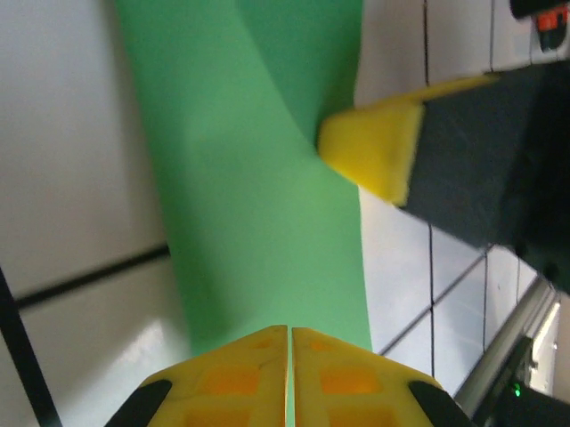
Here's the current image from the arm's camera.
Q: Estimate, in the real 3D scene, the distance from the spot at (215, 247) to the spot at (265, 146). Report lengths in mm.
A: 38
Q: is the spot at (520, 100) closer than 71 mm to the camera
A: No.
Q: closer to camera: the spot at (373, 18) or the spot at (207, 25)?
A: spot at (207, 25)
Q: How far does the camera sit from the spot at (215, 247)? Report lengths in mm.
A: 110
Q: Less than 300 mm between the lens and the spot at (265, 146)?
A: Yes.
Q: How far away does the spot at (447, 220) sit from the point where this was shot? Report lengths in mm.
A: 116
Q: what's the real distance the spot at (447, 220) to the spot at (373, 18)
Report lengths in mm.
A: 96
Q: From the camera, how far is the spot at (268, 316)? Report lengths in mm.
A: 131
